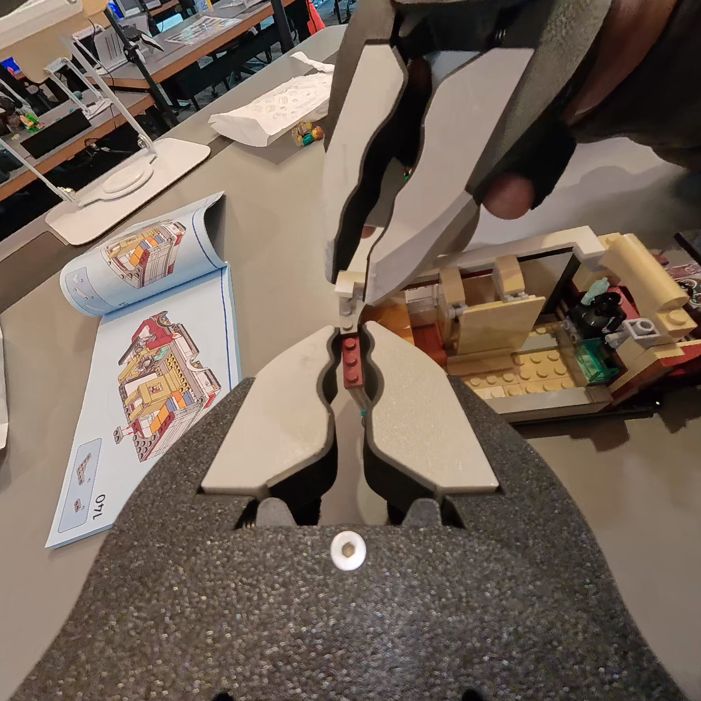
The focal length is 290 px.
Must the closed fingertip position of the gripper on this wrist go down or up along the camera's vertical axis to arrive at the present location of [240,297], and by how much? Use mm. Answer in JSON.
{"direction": "up", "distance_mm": 36}

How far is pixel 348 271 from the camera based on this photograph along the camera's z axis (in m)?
0.135

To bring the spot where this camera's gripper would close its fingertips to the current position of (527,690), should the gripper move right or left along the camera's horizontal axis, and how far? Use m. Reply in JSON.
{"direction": "right", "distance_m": 0.023}

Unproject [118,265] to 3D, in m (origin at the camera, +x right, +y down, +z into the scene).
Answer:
(-0.194, -0.071, 0.246)

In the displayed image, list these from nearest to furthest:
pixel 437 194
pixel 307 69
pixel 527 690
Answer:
pixel 527 690 → pixel 437 194 → pixel 307 69

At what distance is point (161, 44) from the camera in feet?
5.036

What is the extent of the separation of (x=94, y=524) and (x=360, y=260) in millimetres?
252

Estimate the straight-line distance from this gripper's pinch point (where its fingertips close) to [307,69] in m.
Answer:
0.623

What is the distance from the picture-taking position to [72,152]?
116.1 cm

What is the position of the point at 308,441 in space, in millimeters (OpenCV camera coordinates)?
(-10, 23, 74)

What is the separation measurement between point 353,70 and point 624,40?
3.89 inches

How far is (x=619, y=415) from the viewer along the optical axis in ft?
0.484

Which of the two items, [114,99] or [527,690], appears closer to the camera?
[527,690]

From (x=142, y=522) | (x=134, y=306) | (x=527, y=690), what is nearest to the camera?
(x=527, y=690)

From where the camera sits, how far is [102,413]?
8.55 inches

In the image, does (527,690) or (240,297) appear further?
(240,297)

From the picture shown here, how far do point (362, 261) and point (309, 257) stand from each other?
0.049 m

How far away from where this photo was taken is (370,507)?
151mm

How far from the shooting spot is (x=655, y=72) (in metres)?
0.121

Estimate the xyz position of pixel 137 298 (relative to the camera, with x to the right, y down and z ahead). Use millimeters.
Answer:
(-190, -46, 262)

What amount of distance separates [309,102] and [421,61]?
339 mm

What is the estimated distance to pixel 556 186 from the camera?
238mm

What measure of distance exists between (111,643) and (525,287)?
6.81 inches

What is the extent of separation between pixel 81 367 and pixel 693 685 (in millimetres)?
394

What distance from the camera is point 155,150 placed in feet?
1.486

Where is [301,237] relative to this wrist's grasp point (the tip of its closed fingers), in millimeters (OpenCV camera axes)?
(-46, -97, 134)

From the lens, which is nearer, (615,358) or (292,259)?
(615,358)
